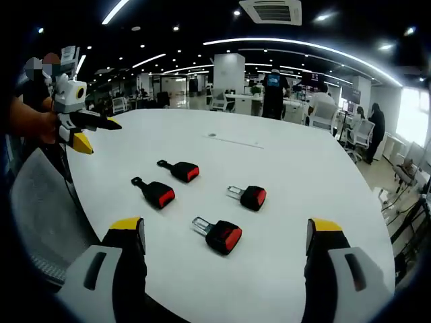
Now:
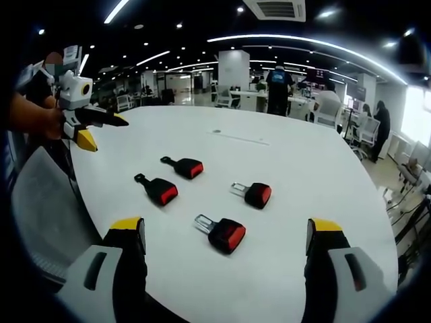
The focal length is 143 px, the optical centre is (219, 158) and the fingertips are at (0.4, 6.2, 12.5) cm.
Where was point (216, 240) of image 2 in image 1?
[214, 242]
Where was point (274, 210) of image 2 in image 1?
[270, 212]
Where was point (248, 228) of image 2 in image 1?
[244, 230]
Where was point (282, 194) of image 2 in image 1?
[277, 197]
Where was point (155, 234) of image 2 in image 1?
[153, 236]
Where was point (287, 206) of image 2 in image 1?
[282, 208]
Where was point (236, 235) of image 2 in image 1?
[233, 237]
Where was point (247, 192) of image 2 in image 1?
[243, 194]
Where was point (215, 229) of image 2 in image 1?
[212, 231]
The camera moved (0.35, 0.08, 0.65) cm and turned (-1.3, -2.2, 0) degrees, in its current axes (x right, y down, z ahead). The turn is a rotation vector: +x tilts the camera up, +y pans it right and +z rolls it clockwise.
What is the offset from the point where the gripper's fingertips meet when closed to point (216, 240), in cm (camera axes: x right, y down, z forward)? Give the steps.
Same point in image 1: (214, 242)
Lens distortion: too large to triangulate
Depth by eye ≈ 19.8 cm
Right of the camera ≈ -0.4 cm
Down from the camera ≈ 13.0 cm
From the fingertips = (right, down, depth) − fingertips = (-0.4, 13.0, 19.8) − (0.4, 6.2, 12.5) = (-0.8, 6.8, 7.3) cm
If I closed now, would that point be between the fingertips? no
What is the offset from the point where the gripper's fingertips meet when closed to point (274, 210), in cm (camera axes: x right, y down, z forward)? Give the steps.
Same point in image 1: (270, 212)
Lens distortion: small
Without the rotation = (270, 212) rotated by (1.3, 2.2, 0) degrees = (276, 209)
Parallax in x = 276 − 274 = 2 px, too small to triangulate
Depth by eye ≈ 27.6 cm
Right of the camera ≈ 11.8 cm
Down from the camera ≈ 11.2 cm
From the fingertips = (right, down, depth) − fingertips = (11.8, 11.2, 27.6) − (0.4, 6.2, 12.5) = (11.4, 5.0, 15.1) cm
If I closed now, would that point be between the fingertips? no
